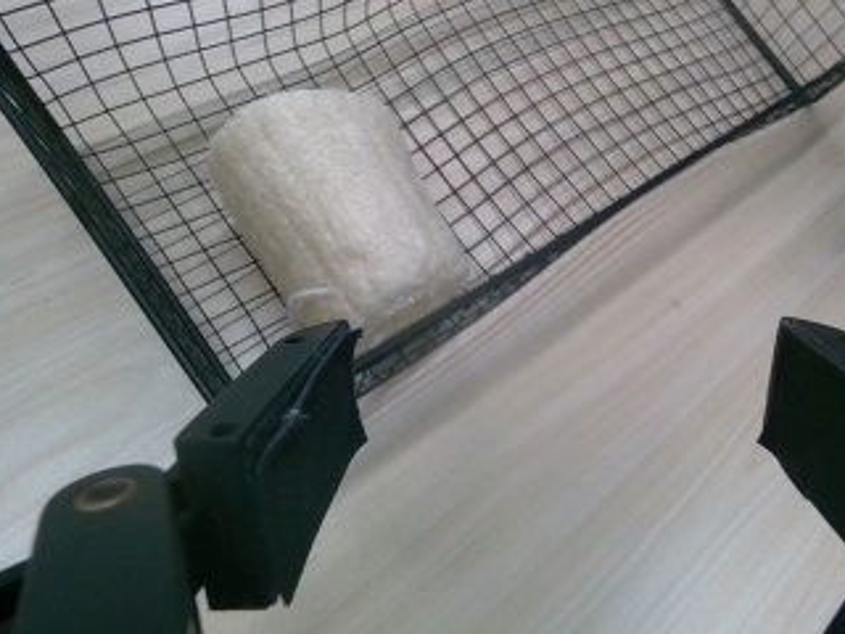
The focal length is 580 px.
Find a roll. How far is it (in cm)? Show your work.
Position in the image: (336, 220)
Opposite edges: (272, 96), (404, 329)
Apparent size = √((404 − 272)² + (329 − 96)²) = 268 px
True size ≈ 8.0 cm
Distance = focal length × true size ÷ apparent size = 580 × 8.0 ÷ 268 = 17.3 cm
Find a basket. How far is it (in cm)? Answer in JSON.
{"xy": [635, 159], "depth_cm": 29.6}
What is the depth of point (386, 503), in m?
0.210
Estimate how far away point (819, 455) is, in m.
0.083
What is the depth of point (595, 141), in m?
0.292
